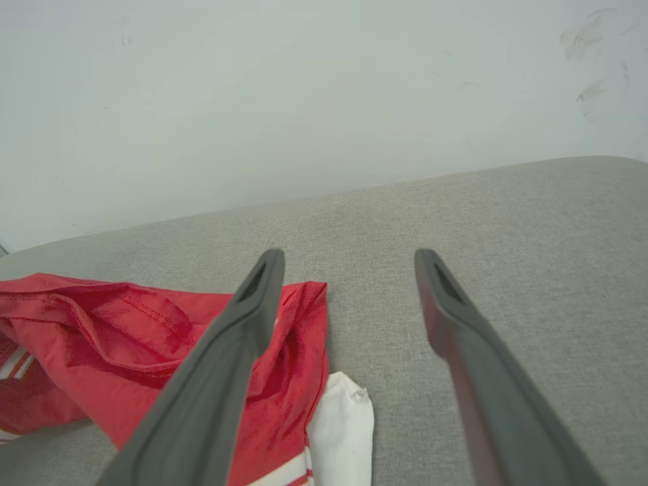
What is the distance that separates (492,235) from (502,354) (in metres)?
0.269

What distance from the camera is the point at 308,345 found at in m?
0.238

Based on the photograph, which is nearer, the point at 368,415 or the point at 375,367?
the point at 368,415

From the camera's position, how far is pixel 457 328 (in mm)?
77

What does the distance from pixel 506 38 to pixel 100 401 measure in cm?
65.2

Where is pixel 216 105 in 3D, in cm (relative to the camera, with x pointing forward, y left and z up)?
(60.1, 19.5, 25.0)

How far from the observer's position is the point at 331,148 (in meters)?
0.624

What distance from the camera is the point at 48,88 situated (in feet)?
2.023

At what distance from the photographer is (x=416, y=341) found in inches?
9.34

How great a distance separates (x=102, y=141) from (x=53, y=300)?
58.1 centimetres

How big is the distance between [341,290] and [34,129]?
76.0cm

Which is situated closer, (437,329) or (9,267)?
(437,329)

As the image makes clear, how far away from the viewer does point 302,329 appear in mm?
253

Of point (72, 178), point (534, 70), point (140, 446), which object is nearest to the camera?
point (140, 446)

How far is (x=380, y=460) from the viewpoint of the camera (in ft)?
0.618

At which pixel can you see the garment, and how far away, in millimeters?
[116, 318], 231 millimeters

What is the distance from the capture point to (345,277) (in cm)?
30.6

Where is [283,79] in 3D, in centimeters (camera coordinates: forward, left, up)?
(56.1, 6.9, 28.1)
